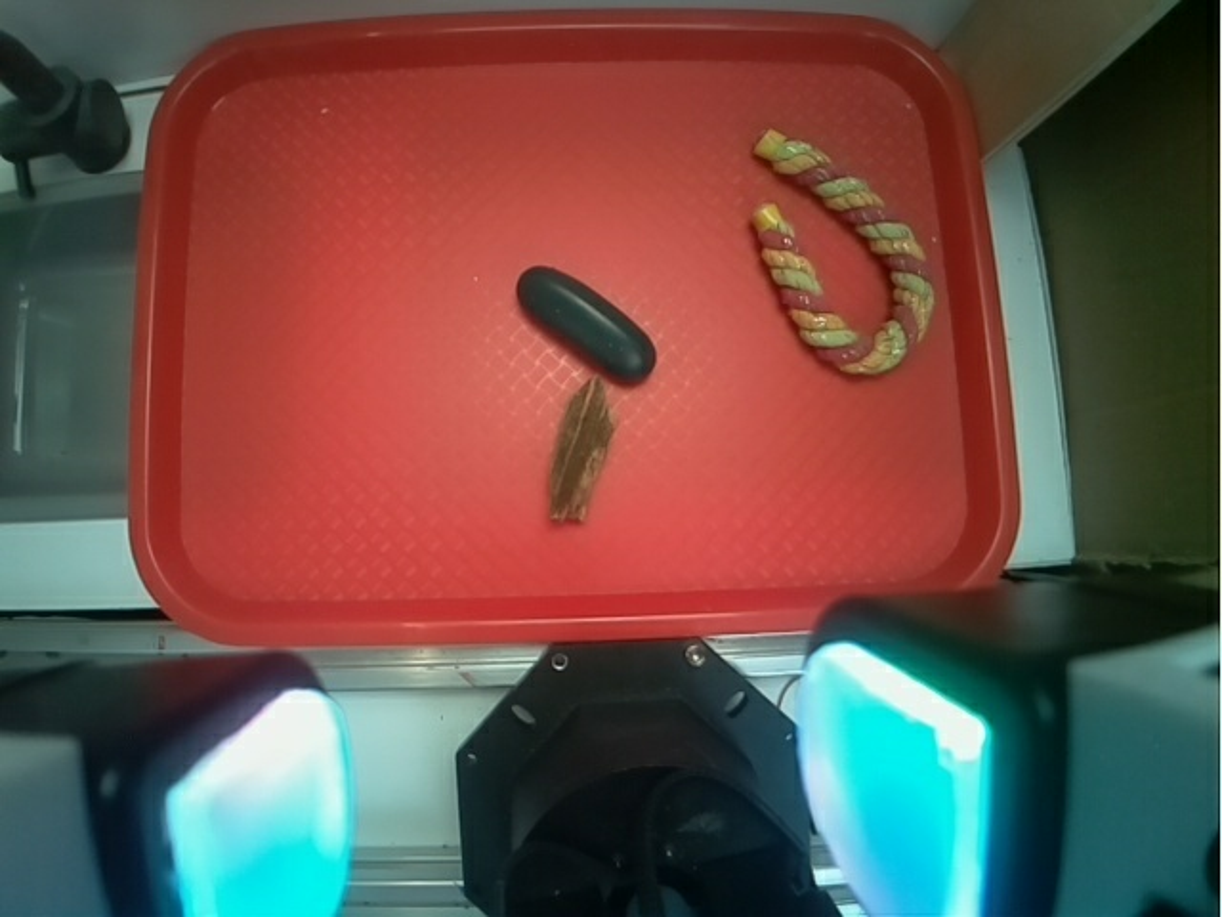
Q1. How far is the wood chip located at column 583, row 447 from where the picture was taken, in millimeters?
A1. Maybe 282 millimeters.

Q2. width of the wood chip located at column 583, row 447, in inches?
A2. Just about 0.9 inches.

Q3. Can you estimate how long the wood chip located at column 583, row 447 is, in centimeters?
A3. Looks like 6.8 centimeters.

